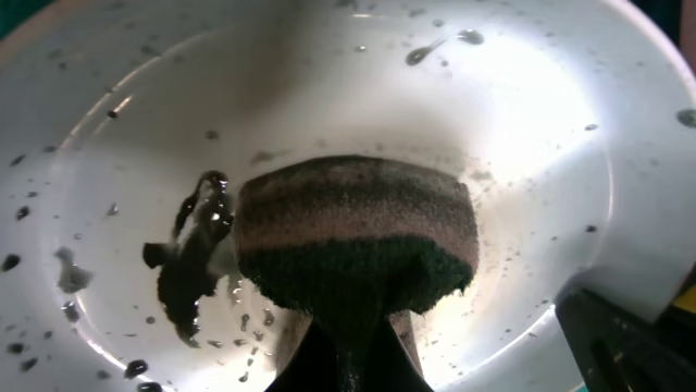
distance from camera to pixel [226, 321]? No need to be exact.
11 centimeters.

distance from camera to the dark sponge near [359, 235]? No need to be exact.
8 centimeters.

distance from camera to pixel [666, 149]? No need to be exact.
8 centimeters.

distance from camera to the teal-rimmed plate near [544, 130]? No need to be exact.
9 centimeters.

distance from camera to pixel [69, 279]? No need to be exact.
10 centimeters.

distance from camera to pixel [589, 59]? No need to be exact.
7 centimeters.

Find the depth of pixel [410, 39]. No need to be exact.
Estimated at 7 centimeters.

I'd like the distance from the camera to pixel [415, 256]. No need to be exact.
Estimated at 8 centimeters.

